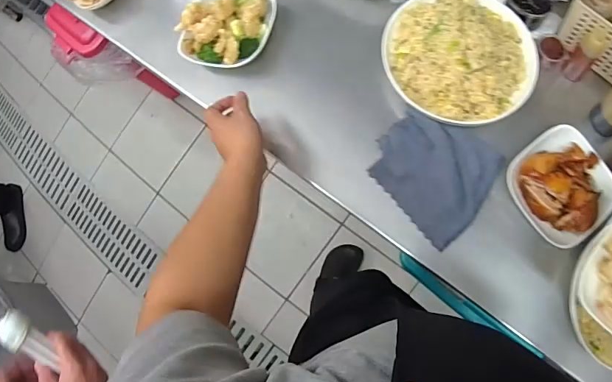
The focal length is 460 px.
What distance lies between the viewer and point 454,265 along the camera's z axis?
0.620m

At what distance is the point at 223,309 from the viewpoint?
443 millimetres

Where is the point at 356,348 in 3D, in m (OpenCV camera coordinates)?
(0.030, 0.095, 0.261)

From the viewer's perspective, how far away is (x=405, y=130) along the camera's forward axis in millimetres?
640

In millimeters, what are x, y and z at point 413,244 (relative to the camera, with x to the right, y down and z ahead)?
(151, 76, 626)

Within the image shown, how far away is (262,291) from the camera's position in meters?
1.463

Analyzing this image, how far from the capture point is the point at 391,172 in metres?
0.640

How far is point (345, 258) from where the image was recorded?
136.7cm

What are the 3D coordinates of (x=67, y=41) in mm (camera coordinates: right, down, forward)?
(-701, -442, 1146)

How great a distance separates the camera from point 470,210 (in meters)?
0.615

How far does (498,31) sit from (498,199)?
26.6 cm

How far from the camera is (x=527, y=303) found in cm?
60.9

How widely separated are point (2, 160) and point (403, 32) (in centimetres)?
196.1

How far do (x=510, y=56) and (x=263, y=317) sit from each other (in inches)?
44.56

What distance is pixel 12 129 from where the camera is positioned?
184.4cm

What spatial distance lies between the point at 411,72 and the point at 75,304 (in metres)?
1.582
